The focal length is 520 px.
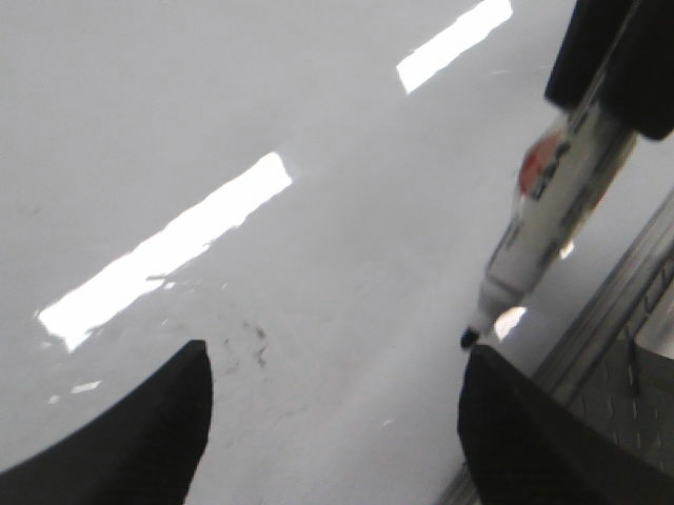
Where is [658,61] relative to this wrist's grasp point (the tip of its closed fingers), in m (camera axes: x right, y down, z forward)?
(0.077, -0.074, 0.009)

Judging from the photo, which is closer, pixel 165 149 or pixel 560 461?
pixel 560 461

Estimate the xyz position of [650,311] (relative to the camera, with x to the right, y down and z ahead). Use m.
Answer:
(0.268, 0.069, 0.449)

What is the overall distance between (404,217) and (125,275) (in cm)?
13.9

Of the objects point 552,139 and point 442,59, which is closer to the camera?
point 552,139

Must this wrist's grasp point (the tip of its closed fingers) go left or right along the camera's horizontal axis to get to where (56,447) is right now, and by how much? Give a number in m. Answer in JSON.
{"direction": "left", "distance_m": 0.039}

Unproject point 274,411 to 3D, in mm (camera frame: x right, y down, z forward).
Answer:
(-26, 74, 212)

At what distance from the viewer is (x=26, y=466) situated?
68 millimetres

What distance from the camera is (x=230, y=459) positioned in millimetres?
201

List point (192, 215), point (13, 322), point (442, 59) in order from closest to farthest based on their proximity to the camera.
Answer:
point (13, 322) < point (192, 215) < point (442, 59)

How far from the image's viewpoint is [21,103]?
271 mm

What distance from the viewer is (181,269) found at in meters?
0.236

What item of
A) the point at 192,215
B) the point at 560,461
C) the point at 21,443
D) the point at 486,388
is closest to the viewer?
the point at 560,461

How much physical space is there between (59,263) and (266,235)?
0.091 meters

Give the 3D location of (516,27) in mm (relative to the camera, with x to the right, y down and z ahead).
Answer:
(132, -151, 388)

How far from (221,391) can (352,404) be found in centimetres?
5.5

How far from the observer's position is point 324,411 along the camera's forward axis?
216mm

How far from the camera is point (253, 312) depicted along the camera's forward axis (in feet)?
0.760

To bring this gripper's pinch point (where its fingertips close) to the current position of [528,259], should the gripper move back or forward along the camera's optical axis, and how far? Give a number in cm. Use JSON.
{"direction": "forward", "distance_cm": 2.6}

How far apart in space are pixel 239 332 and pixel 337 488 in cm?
7.4

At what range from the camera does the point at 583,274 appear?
0.286 metres

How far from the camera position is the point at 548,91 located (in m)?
0.162

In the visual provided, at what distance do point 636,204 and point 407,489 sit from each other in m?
0.226

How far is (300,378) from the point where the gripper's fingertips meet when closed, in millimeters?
110

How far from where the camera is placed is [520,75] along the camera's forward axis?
0.359 metres

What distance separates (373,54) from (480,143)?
0.303ft

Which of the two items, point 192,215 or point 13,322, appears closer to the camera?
point 13,322
